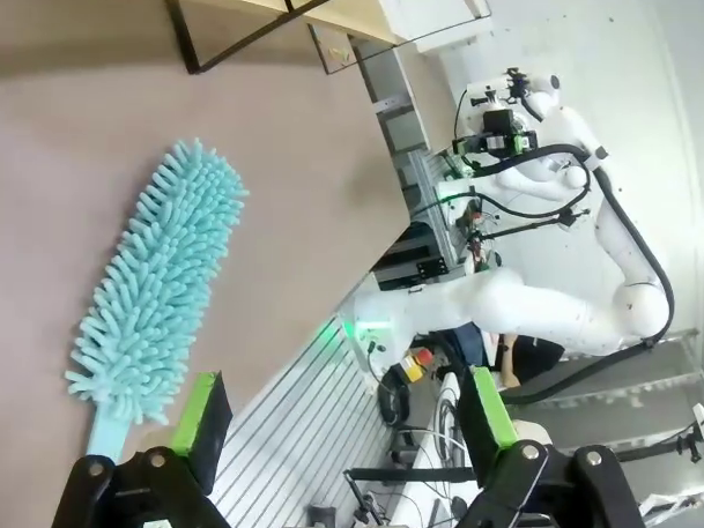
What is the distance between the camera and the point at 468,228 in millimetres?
2517

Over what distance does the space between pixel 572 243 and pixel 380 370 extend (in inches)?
130.70

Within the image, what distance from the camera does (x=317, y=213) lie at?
703mm

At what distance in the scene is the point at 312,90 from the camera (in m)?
0.756

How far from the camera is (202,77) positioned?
0.492 metres

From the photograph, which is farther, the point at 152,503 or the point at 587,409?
the point at 587,409

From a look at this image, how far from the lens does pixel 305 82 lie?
2.425ft

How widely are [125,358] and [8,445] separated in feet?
0.456

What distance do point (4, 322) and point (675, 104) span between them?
14.327ft

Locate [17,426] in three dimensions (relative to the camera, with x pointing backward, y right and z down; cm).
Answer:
(-23.6, -26.1, 12.7)

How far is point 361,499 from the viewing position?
2.400 feet

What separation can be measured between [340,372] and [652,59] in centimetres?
390.6

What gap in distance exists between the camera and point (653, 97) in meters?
2.891

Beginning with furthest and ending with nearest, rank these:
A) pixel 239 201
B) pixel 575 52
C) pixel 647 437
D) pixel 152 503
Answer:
pixel 575 52, pixel 647 437, pixel 239 201, pixel 152 503

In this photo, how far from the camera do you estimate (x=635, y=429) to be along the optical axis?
2.766 m

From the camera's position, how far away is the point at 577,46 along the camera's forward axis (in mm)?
3064

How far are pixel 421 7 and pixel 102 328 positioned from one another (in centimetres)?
80.8

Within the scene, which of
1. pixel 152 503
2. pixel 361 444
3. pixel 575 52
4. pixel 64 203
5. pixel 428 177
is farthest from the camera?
pixel 575 52

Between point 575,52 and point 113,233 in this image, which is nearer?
point 113,233

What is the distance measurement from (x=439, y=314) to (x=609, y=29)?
3619 mm

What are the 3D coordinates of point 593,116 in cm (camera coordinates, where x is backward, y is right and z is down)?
(-323.9, 221.2, -135.6)

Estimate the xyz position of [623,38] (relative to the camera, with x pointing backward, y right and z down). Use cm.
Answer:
(-282.2, 245.4, -203.1)

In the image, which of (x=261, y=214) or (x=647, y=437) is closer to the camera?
(x=261, y=214)
